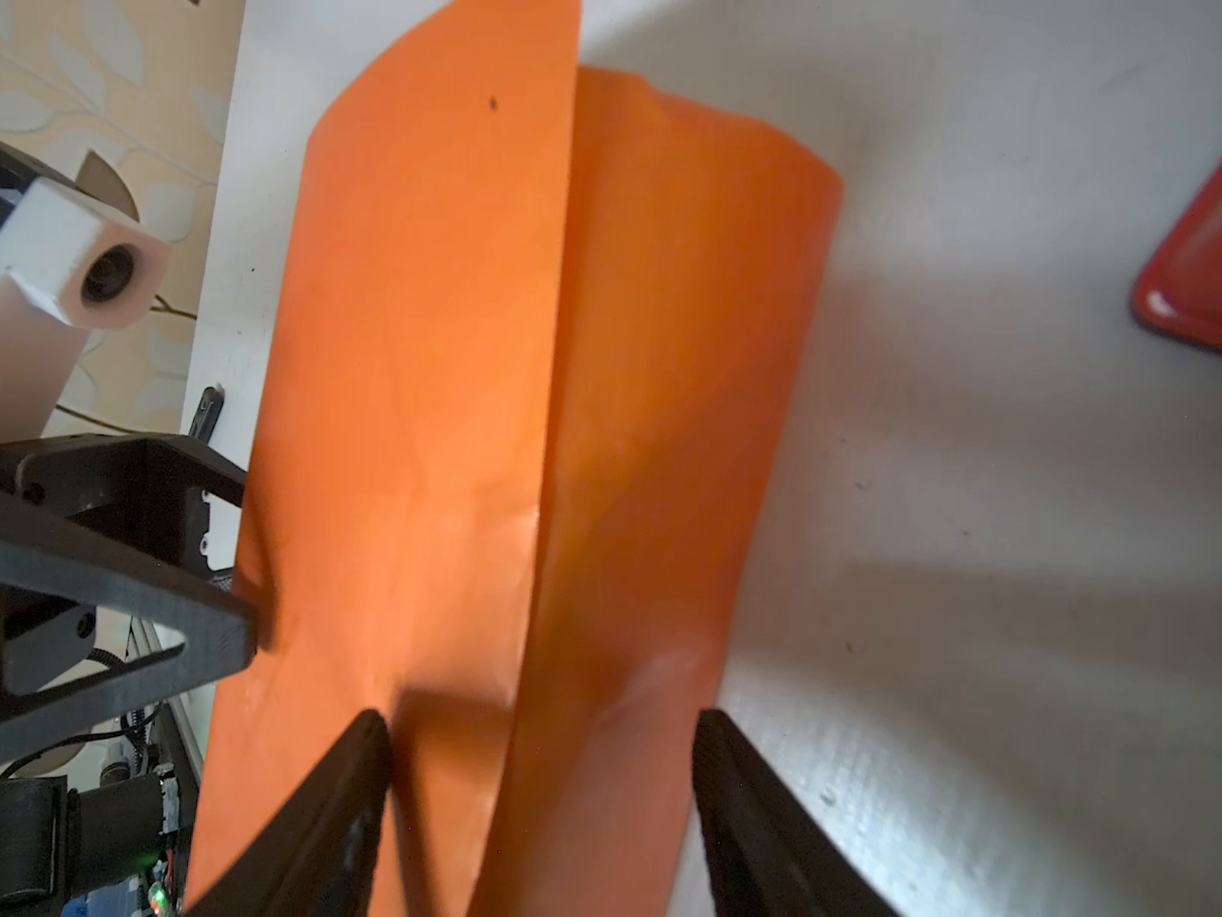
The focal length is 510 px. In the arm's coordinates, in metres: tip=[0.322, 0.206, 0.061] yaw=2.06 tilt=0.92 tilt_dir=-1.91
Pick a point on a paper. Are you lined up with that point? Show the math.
Paper: pixel (430, 396)
Spot straight below the gripper: (538, 739)
Gap right in the image ≈ -0.002 m
Gap up in the image ≈ 0.056 m
Image right, in the arm's axes = (cos(yaw), sin(yaw)) = (cos(2.06), sin(2.06)) = (-0.470, 0.883)
Image up, in the arm's axes = (-sin(yaw), cos(yaw)) = (-0.883, -0.470)
Move = gap right · image right + gap up · image up = -0.002 · (-0.470, 0.883) + 0.056 · (-0.883, -0.470) = (-0.049, -0.028) m
Goal = tip + move = (0.322, 0.206) + (-0.049, -0.028) = (0.273, 0.178) m
Length of the move = √((-0.049)² + (-0.028)²) = 0.056 m
Lined up (within 0.02 m)? 0.056 ≥ 0.02, so no
